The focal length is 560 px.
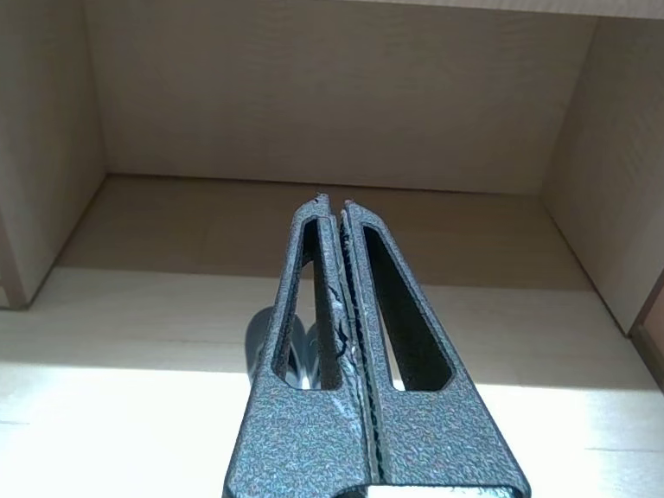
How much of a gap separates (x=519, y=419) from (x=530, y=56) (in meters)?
0.851

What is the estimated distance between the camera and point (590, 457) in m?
0.923

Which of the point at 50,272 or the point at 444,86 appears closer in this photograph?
the point at 50,272

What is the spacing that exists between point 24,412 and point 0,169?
0.412 m

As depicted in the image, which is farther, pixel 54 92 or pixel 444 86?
pixel 444 86

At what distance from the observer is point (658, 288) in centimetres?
106.6

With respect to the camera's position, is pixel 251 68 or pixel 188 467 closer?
pixel 188 467

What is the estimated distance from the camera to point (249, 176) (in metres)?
1.489

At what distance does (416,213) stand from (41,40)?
0.923 meters

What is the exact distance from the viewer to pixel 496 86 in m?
1.382

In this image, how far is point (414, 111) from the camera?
140.5 cm

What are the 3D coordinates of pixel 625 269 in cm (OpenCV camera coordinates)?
(58.3, 3.9, 115.2)

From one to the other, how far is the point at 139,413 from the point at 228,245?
46.6cm

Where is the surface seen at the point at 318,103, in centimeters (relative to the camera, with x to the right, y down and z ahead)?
(-3.8, -36.5, 138.0)

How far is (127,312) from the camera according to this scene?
1075mm

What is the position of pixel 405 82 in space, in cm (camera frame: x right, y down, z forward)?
(17.5, -40.8, 136.4)

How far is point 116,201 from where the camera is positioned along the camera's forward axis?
1.364 meters

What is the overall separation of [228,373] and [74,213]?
579 mm

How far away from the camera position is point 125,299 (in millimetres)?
1104

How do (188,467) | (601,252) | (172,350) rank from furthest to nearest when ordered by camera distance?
(601,252), (172,350), (188,467)

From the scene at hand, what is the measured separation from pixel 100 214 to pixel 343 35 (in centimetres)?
72.1

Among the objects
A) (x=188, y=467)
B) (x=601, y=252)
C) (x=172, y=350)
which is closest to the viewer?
(x=188, y=467)

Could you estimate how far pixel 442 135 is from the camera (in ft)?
4.742
